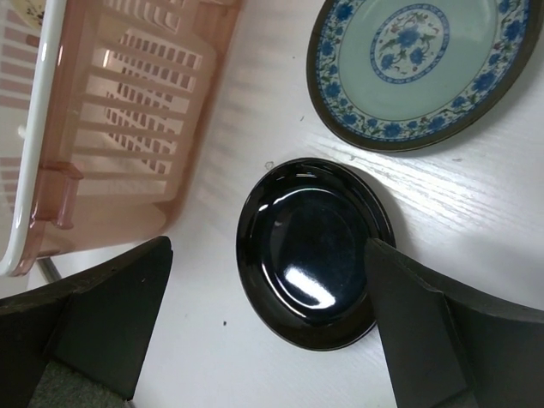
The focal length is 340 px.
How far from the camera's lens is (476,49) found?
201 millimetres

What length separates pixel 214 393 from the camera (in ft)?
1.182

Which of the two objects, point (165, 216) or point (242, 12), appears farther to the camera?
point (165, 216)

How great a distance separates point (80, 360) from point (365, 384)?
8.79 inches

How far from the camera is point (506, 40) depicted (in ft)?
0.617

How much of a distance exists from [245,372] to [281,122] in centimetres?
24.3

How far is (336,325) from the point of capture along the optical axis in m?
0.252

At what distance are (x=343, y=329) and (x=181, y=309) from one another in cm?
22.5

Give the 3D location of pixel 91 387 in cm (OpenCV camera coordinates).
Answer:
(-4.8, 4.9, 8.9)

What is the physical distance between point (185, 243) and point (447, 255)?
11.13 inches

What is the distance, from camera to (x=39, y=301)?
7.8cm

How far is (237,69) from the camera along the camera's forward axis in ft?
1.131

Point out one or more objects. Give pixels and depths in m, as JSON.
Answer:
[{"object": "blue-patterned plate", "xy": [426, 63], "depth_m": 0.220}, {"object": "black plate", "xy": [313, 252], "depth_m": 0.272}]

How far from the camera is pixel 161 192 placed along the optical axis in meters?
0.365

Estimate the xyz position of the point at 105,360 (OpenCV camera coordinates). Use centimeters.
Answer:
(-4.7, 4.4, 9.6)

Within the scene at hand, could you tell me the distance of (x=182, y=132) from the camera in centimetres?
34.9

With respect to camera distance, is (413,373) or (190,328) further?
(190,328)

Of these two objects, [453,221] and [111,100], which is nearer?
[453,221]
